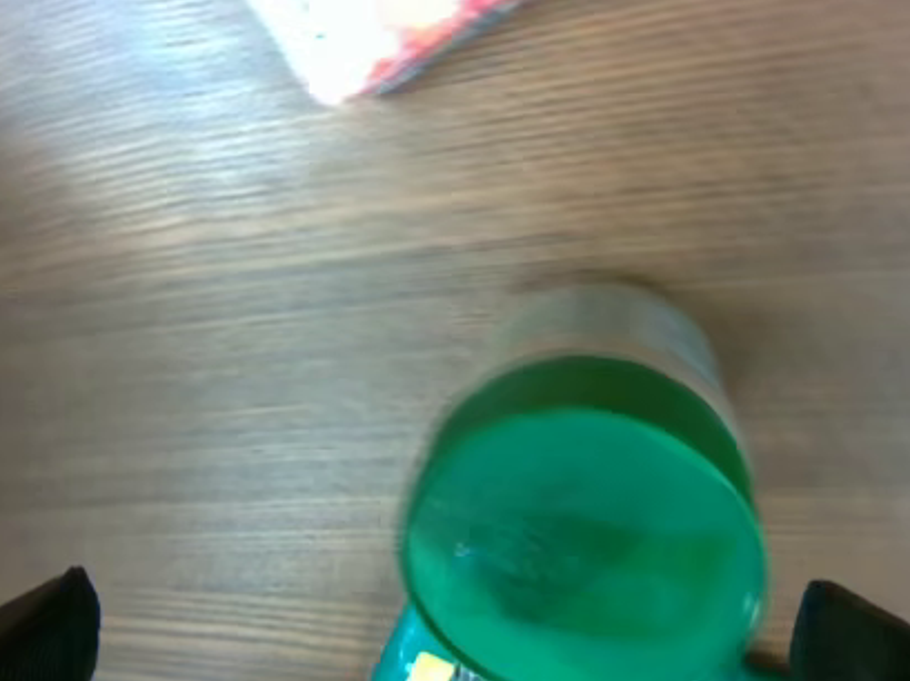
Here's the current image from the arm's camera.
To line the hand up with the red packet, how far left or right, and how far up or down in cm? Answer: 1.8 to the left, then 7.3 up
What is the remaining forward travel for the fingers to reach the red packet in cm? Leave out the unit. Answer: 10.6
